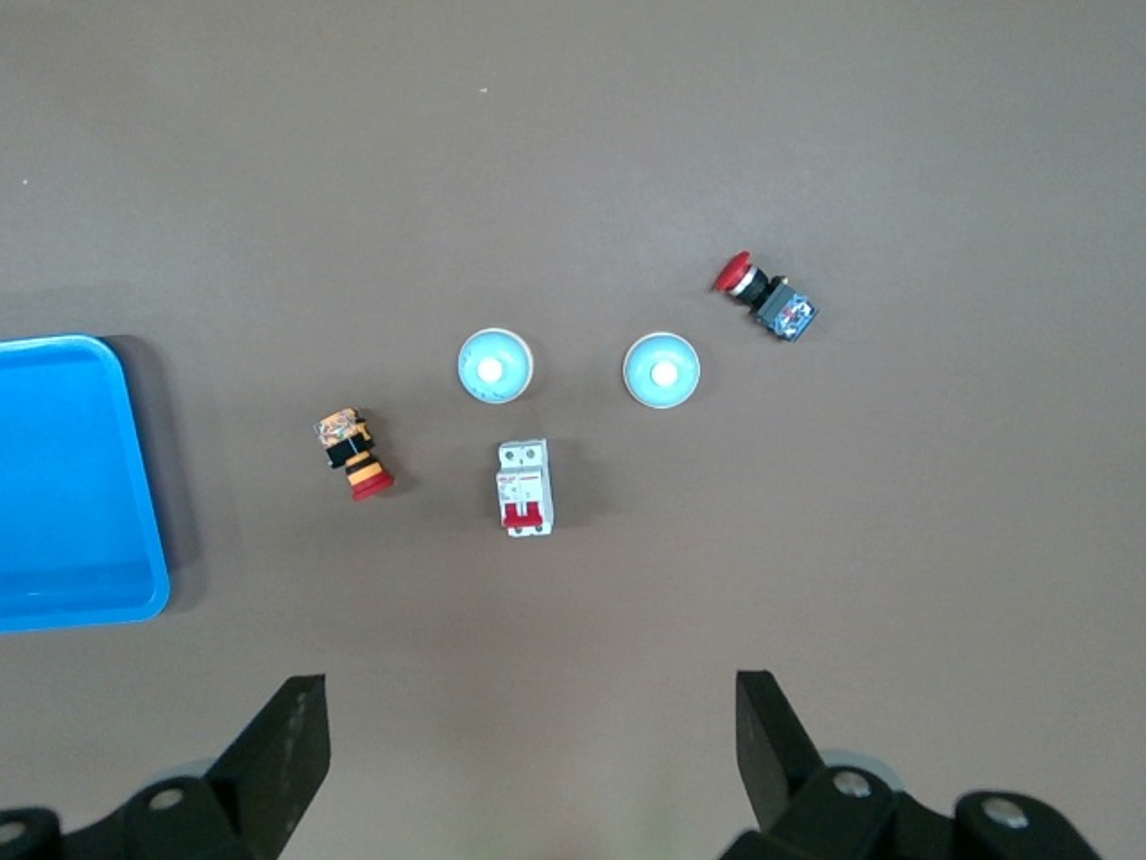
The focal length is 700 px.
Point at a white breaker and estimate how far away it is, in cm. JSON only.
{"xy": [523, 479], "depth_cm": 55.4}
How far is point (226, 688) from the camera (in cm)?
67.4
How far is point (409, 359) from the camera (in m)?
0.604
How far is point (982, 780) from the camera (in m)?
0.647
